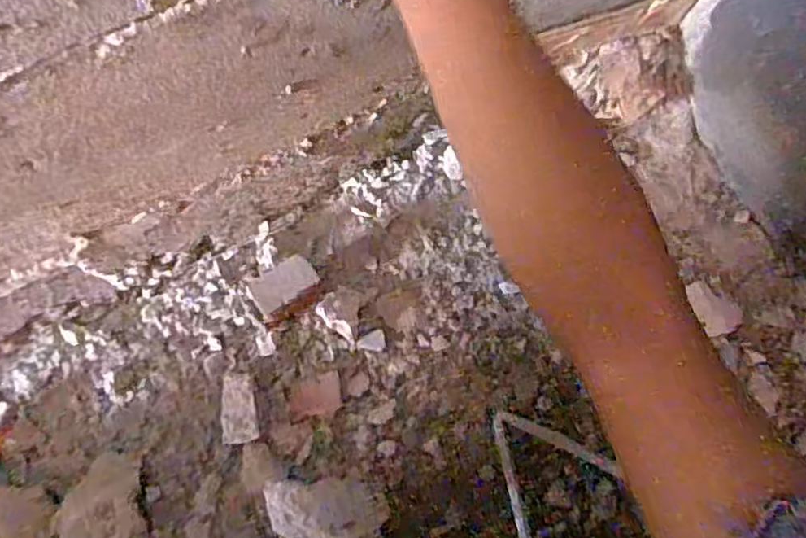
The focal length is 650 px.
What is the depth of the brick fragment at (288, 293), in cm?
65.5
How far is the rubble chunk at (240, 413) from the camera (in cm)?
63.2
